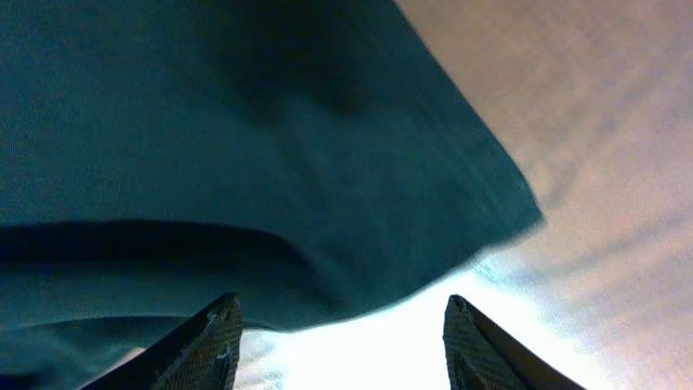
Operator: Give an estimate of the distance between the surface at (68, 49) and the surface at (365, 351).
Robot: 21 centimeters
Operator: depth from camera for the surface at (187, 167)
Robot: 17 centimeters
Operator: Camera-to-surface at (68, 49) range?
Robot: 16 centimeters
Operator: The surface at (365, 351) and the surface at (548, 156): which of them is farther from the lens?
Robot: The surface at (365, 351)
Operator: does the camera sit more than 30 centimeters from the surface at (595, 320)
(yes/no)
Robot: No
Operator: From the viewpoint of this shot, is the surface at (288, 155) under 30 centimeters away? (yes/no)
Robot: Yes
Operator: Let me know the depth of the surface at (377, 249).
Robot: 18 centimeters
